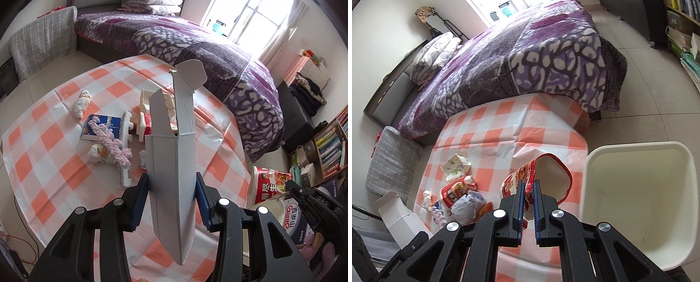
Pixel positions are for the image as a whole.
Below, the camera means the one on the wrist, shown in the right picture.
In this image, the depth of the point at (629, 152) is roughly 0.222m.
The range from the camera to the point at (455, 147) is 0.454m.
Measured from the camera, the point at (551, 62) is 0.370m away.
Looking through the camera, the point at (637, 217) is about 0.262m away.
